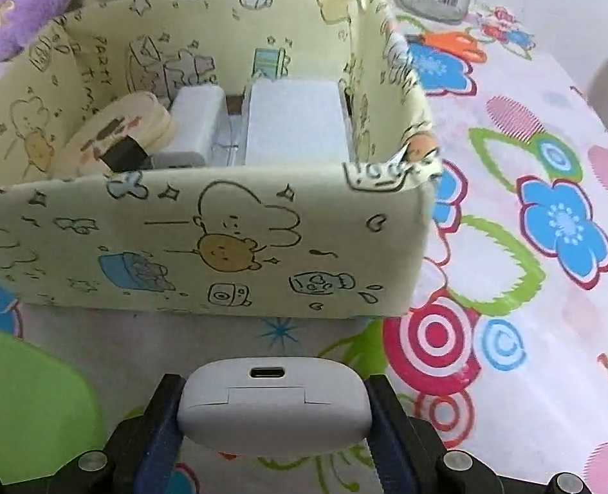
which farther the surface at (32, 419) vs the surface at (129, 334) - the surface at (129, 334)
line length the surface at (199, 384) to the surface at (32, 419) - 0.069 metres
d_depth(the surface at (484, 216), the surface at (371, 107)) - 0.051 metres
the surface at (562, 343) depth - 0.175 metres
